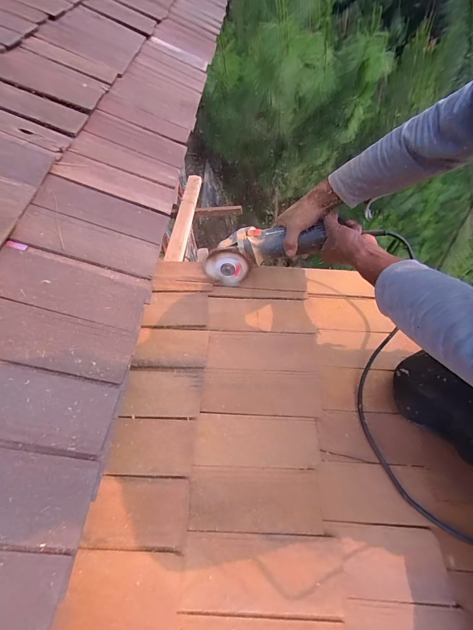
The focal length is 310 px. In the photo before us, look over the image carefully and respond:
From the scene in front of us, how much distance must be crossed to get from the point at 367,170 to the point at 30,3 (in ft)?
3.025

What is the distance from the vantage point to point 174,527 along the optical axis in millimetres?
416

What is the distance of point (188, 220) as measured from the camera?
2.697m

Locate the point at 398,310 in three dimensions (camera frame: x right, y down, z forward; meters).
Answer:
(0.213, -0.006, 0.405)

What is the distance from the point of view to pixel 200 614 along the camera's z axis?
0.372 m

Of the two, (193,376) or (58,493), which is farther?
(193,376)

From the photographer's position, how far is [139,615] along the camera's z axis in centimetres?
36.3

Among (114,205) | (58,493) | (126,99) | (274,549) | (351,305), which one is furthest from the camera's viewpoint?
(126,99)

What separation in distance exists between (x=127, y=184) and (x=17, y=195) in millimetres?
181

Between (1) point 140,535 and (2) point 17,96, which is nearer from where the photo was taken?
(1) point 140,535

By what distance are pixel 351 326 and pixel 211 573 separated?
0.463 metres

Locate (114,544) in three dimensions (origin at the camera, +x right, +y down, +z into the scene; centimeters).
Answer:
(-15.9, 29.9, 40.0)

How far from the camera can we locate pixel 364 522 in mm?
432

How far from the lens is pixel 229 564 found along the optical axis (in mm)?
396

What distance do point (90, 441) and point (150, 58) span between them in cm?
104.0

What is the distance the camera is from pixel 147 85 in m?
0.800

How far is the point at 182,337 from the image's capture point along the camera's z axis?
0.585 metres

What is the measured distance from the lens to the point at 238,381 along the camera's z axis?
54.2 cm

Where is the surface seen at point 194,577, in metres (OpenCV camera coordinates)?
(-0.053, 0.331, 0.388)

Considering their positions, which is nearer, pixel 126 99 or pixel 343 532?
pixel 343 532

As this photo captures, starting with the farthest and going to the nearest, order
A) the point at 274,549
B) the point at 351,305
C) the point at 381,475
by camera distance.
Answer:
the point at 351,305 > the point at 381,475 > the point at 274,549

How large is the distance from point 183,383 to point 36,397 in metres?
0.232

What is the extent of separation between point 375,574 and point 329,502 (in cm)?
9.1
